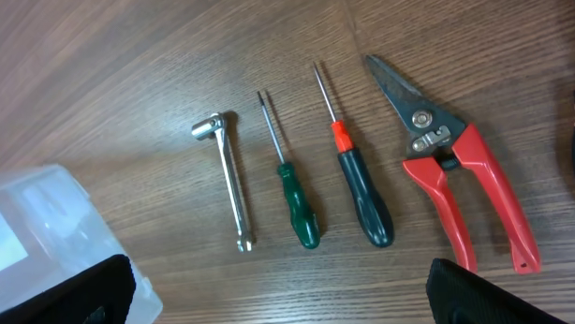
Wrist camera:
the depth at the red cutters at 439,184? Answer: Looks like 20.2 centimetres.
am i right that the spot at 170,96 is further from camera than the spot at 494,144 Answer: yes
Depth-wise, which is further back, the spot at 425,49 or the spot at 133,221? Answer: the spot at 133,221
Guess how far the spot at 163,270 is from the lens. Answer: Maybe 34.6 centimetres.
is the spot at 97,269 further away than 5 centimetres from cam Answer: yes
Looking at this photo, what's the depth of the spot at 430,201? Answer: Looks like 22.2 centimetres.
